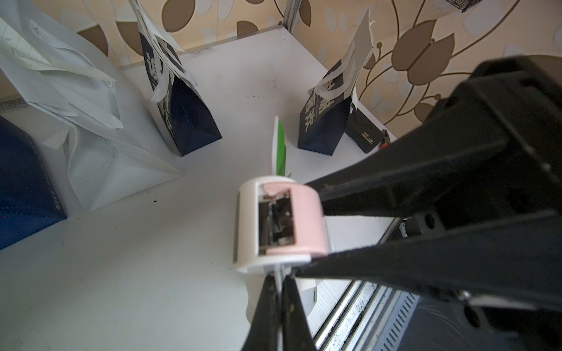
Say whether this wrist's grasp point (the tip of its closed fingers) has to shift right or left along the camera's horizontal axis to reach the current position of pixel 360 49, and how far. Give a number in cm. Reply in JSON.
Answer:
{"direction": "right", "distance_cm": 14.0}

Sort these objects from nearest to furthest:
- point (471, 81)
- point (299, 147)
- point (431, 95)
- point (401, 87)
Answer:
point (471, 81), point (299, 147), point (431, 95), point (401, 87)

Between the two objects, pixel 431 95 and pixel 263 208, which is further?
pixel 431 95

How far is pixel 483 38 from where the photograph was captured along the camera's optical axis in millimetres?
461

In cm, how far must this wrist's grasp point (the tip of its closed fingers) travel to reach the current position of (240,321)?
30.4

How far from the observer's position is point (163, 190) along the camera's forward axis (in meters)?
0.390

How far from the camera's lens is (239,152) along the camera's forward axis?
0.469m

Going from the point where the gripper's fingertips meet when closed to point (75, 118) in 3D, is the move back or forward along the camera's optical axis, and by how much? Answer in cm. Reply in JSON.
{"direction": "forward", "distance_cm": 12.4}

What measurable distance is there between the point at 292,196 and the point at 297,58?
2.331 feet

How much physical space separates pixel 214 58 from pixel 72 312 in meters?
0.605

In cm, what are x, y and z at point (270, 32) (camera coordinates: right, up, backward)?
(-3.6, 48.9, -71.6)

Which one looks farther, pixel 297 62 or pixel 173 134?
pixel 297 62

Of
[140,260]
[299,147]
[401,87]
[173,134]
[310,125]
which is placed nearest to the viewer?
[140,260]

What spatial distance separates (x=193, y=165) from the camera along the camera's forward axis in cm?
42.9

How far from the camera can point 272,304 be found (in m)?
0.075

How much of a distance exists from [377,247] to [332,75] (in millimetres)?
432

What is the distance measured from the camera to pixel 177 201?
38.8cm

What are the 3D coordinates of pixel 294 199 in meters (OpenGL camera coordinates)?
(0.007, -0.011, -0.096)

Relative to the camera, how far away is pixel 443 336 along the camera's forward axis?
0.400m

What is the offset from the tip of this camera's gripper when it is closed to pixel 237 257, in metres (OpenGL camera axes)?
(-0.021, 0.012, -0.001)

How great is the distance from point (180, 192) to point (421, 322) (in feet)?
1.808

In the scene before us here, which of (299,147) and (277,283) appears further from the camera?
(299,147)

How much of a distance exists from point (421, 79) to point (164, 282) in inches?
31.32

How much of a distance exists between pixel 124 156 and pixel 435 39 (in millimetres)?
757

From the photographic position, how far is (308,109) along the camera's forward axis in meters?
0.500

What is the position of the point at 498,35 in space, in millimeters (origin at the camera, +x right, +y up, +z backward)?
(495, 296, -444)

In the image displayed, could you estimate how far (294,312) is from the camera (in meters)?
0.071
